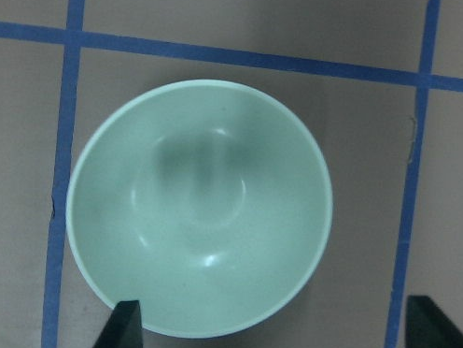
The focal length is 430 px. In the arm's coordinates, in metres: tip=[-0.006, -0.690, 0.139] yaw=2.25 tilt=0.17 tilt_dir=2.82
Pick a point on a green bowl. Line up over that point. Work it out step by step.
Green bowl: at (200, 202)
Where the gripper would land: (229, 233)
Offset right in the image ≈ -0.019 m
Offset up in the image ≈ 0.022 m
Image right, in the arm's axes = (cos(yaw), sin(yaw)) = (cos(2.25), sin(2.25)) = (-0.628, 0.778)
Image up, in the arm's axes = (-sin(yaw), cos(yaw)) = (-0.778, -0.628)
Move = offset right × image right + offset up × image up = -0.019 × (-0.628, 0.778) + 0.022 × (-0.778, -0.628) = (-0.005, -0.029) m
New position = tip + move = (-0.006, -0.690) + (-0.005, -0.029) = (-0.011, -0.719) m
Length of the move = √((-0.005)² + (-0.029)²) = 0.029 m
Lined up already (within 0.02 m)? 0.029 ≥ 0.02, so no
